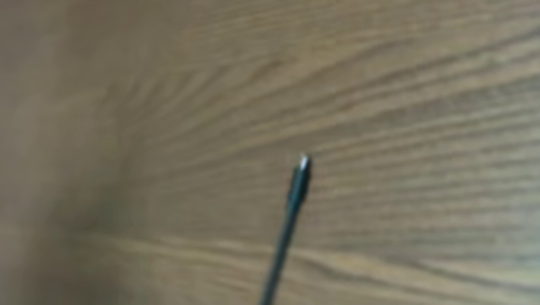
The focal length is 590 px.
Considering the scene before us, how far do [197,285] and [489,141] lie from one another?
0.219 m

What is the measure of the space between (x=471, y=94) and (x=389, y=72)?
0.168 ft

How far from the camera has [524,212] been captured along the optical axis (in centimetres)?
26.3

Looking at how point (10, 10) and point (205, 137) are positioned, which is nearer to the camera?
point (205, 137)

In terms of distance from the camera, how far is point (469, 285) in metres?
0.275

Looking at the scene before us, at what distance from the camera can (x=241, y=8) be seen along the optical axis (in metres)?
0.414

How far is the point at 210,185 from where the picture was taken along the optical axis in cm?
40.8

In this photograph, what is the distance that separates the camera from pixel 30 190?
57.1 cm

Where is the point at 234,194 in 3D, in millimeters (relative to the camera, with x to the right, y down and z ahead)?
(-22, 28, 392)

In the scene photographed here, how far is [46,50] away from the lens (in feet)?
1.923

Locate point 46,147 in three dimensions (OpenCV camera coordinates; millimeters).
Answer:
(-201, -4, 561)

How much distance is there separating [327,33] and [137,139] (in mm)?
187

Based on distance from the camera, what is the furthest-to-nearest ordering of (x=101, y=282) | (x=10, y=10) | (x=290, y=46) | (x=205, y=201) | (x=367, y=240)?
(x=10, y=10), (x=101, y=282), (x=205, y=201), (x=290, y=46), (x=367, y=240)

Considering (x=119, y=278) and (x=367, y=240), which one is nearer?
(x=367, y=240)

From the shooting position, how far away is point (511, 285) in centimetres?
26.1

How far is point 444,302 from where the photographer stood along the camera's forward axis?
0.283 m

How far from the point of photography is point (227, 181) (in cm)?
39.8

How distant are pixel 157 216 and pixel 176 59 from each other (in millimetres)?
117

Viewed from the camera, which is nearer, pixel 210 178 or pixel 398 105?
pixel 398 105

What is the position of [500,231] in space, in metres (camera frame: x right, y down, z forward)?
(0.110, 0.037, 0.270)

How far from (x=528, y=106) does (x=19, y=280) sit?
478mm

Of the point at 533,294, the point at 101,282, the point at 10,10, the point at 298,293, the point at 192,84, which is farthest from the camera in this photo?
the point at 10,10

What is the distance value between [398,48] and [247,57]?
0.117 meters
